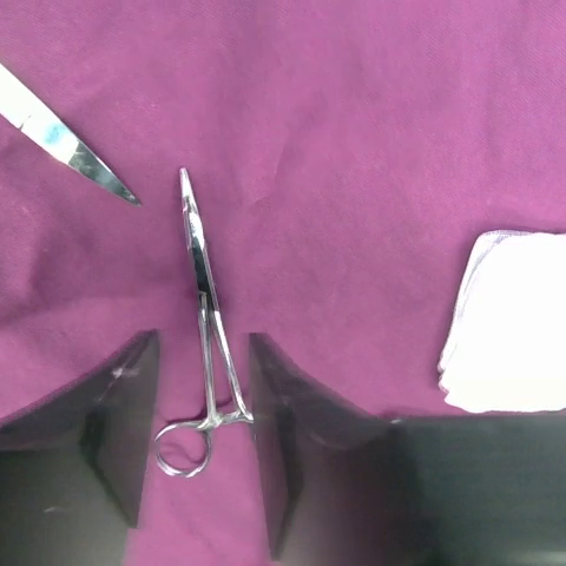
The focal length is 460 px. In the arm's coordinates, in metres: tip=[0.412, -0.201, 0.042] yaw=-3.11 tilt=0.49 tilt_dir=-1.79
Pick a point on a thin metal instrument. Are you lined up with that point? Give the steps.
Thin metal instrument: at (0, 93)
Going straight down, the gripper lands at: (197, 312)
Gap right in the image ~ -0.055 m
Gap up in the image ~ 0.074 m
Image right, in the arm's axes = (cos(yaw), sin(yaw)) = (cos(-3.11), sin(-3.11)) = (-1.000, -0.032)
Image up, in the arm's axes = (-sin(yaw), cos(yaw)) = (0.032, -1.000)
Move = gap right * image right + gap up * image up = -0.055 * (-1.000, -0.032) + 0.074 * (0.032, -1.000) = (0.057, -0.072) m
Target = tip + move = (0.412, -0.201) + (0.057, -0.072) = (0.469, -0.273) m
Distance to move = sqrt(0.057**2 + (-0.072)**2) = 0.092 m
Lined up (within 0.02 m)? 0.092 >= 0.02, so no
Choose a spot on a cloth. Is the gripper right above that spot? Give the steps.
Cloth: at (354, 136)
Going straight down, the gripper lands at: (197, 312)
Gap right in the image ~ 0.051 m
Gap up in the image ~ 0.060 m
Image right, in the arm's axes = (cos(yaw), sin(yaw)) = (cos(-3.11), sin(-3.11)) = (-1.000, -0.032)
Image up, in the arm's axes = (-sin(yaw), cos(yaw)) = (0.032, -1.000)
Move = gap right * image right + gap up * image up = 0.051 * (-1.000, -0.032) + 0.060 * (0.032, -1.000) = (-0.049, -0.062) m
Target = tip + move = (0.412, -0.201) + (-0.049, -0.062) = (0.363, -0.263) m
Distance to move = sqrt((-0.049)**2 + (-0.062)**2) = 0.079 m
Lined up (within 0.02 m)? 0.079 >= 0.02, so no
